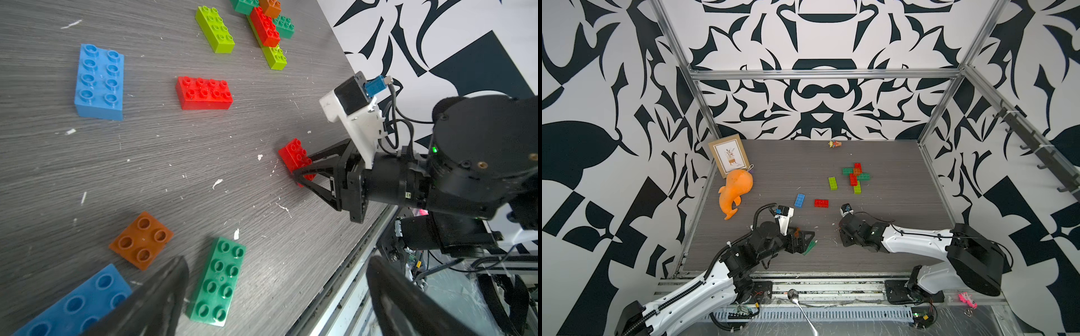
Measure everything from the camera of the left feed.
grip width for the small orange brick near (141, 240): 31 millimeters
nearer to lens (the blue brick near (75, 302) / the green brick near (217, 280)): The blue brick
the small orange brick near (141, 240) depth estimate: 151 millimeters
